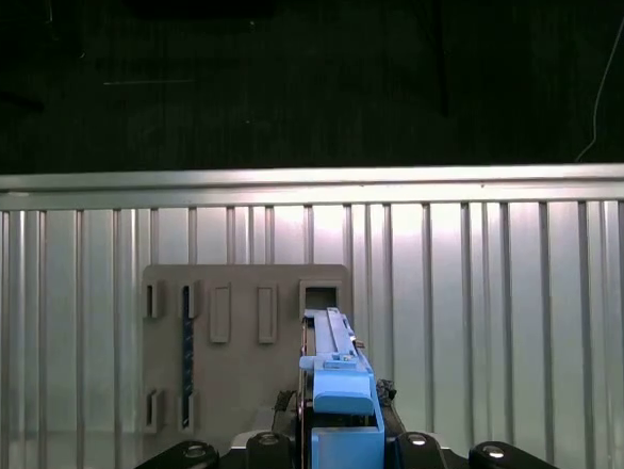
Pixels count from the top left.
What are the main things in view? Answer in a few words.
Grey slotted plate, ridged metal surface, blue and black gripper
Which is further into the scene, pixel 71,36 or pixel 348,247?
Pixel 71,36.
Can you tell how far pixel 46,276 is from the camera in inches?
Roughly 16.9 in.
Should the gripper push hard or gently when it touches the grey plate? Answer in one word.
Gently
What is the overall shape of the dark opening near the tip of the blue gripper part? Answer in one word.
Rectangular
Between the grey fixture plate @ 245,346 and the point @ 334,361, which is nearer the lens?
The point @ 334,361.
